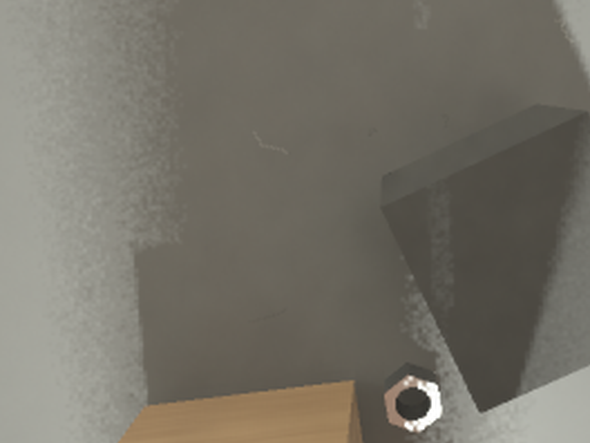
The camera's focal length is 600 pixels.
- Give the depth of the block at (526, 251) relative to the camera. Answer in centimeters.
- 10.3 cm
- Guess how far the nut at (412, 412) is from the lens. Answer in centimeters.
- 14.9 cm
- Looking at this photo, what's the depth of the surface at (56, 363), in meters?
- 0.163 m
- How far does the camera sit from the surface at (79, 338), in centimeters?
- 16.0 cm
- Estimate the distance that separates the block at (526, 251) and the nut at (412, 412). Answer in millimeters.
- 63 mm
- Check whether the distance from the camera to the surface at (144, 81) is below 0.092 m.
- no
